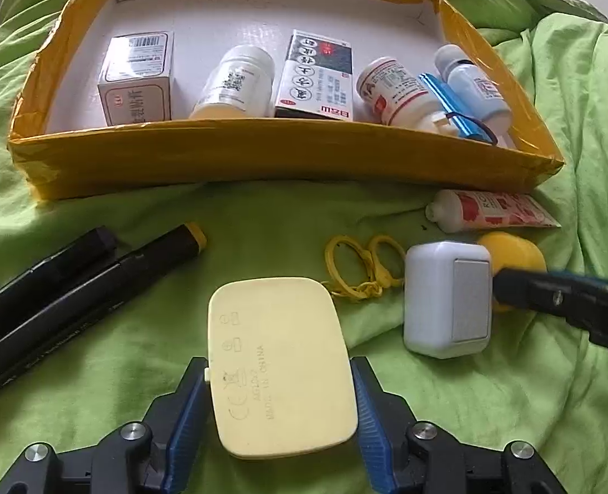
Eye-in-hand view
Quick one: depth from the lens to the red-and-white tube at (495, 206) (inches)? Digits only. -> 6.8
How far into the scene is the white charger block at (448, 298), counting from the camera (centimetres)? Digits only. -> 12.7
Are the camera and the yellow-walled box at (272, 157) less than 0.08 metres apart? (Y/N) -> N
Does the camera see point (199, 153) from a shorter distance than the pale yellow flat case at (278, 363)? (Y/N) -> N
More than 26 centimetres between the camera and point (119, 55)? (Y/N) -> N
